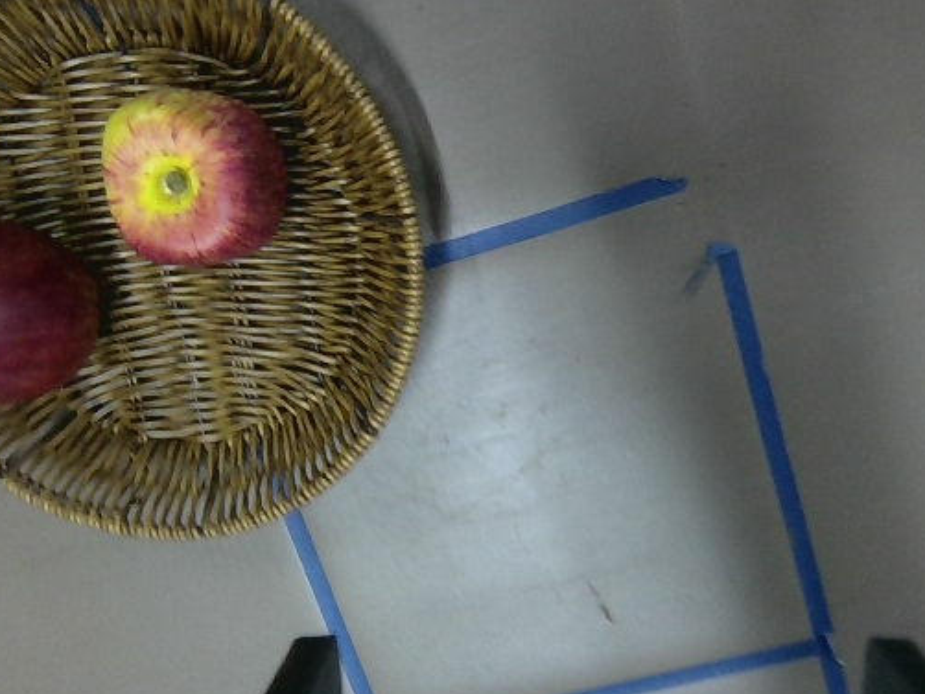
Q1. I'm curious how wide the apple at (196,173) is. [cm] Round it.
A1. 7

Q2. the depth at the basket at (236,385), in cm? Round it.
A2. 41

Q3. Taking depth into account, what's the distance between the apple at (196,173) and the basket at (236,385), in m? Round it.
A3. 0.12

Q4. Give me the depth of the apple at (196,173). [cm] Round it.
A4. 32

